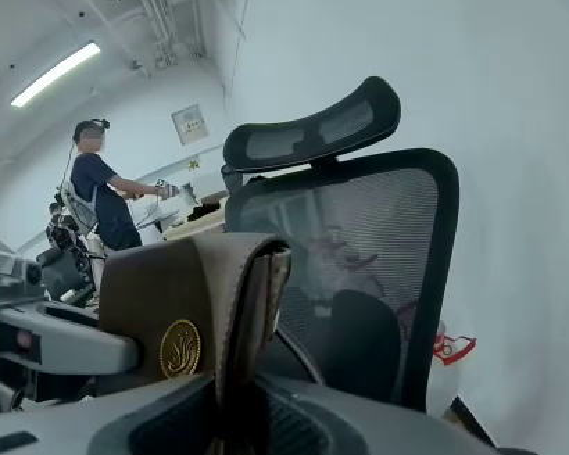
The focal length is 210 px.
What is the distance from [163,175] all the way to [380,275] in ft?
10.79

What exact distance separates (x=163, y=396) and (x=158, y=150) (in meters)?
3.48

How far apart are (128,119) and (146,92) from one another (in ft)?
1.64

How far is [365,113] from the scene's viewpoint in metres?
0.35

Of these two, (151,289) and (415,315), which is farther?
(415,315)

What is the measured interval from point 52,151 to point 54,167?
26.8 cm

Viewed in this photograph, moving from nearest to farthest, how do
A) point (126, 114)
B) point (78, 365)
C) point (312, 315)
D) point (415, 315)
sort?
point (78, 365), point (415, 315), point (312, 315), point (126, 114)

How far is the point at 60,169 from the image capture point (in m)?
2.19

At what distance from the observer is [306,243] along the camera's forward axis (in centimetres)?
45.5

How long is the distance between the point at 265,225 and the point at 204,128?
3.04 meters

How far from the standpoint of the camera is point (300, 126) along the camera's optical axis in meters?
0.47

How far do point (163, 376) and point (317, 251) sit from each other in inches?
14.66

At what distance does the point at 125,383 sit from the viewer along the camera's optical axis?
0.09m

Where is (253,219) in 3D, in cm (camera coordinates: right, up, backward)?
(-7.7, 2.0, -52.9)

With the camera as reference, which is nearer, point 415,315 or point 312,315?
point 415,315

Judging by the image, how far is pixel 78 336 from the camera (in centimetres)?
7.3

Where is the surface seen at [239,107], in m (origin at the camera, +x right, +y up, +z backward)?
(-0.477, 1.463, -2.403)

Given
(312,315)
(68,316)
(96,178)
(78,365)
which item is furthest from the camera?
(96,178)

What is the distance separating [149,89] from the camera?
99.33 inches

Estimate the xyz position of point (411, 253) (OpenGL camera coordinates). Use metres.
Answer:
(0.227, -0.038, -0.362)

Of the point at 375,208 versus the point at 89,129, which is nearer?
the point at 375,208

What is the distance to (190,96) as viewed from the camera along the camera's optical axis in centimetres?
275.6

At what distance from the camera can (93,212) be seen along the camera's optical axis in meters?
1.05
